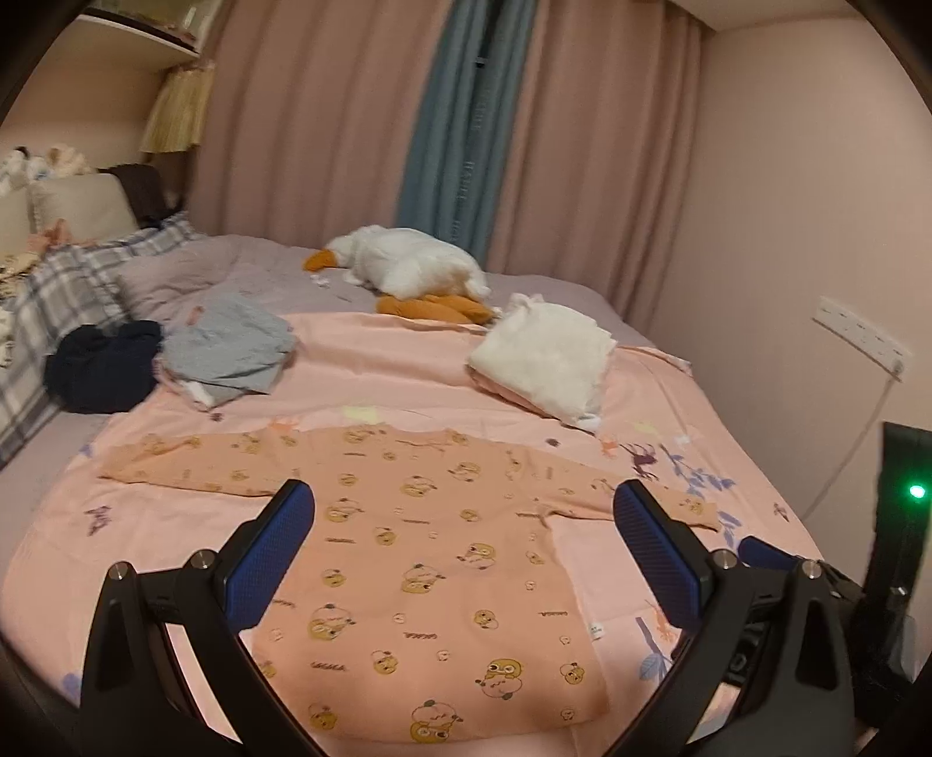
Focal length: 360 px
### How much is the width of the folded white garment @ (x=541, y=361)?
A) 6.1cm
B) 12.7cm
C) 26.6cm
C)

### distance from camera to the white plush goose?
A) 178.7cm
B) 90.9cm
B)

### Which one is more in the foreground, the pink blanket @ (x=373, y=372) or the pink curtains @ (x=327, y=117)?
A) the pink blanket
B) the pink curtains
A)

### Say which is more distant from the camera: the rumpled grey garment @ (x=232, y=355) or the small orange long-sleeved shirt.
A) the small orange long-sleeved shirt
B) the rumpled grey garment
B)

